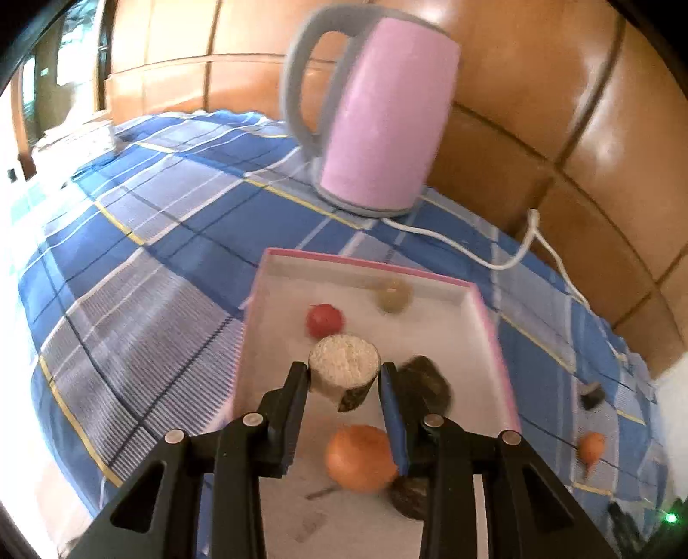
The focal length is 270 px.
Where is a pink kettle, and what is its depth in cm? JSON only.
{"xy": [379, 116], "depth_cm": 21.4}
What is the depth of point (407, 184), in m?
0.280
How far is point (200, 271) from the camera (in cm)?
20.4
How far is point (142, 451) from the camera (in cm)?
10.8
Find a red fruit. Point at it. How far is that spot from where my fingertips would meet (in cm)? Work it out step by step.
Where the fingertips would meet: at (341, 368), depth ≈ 13.1 cm
Red fruit: at (325, 320), depth ≈ 17.6 cm
Ahead = object depth − fingertip depth = 17.6 − 13.1 = 4.5 cm
Right of the fingertips ≈ -1.1 cm
Down from the fingertips ≈ -2.1 cm
Straight-line distance = √(ahead² + right² + down²) = √(4.5² + (-1.1)² + (-2.1)²) = 5.1 cm
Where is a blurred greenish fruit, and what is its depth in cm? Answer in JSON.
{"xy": [394, 297], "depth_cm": 21.0}
